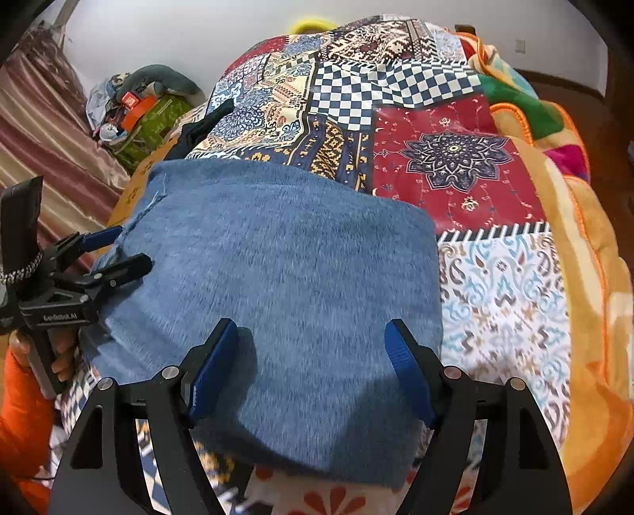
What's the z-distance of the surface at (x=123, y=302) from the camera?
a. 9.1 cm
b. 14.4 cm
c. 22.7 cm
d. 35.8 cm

b

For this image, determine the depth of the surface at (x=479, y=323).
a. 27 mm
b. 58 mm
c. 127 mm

c

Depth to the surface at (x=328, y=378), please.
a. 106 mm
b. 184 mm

a

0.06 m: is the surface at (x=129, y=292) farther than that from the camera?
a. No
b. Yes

b

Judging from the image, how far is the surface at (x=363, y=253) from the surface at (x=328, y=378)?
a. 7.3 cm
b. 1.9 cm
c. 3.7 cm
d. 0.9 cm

a

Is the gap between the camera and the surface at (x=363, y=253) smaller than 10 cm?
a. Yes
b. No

b

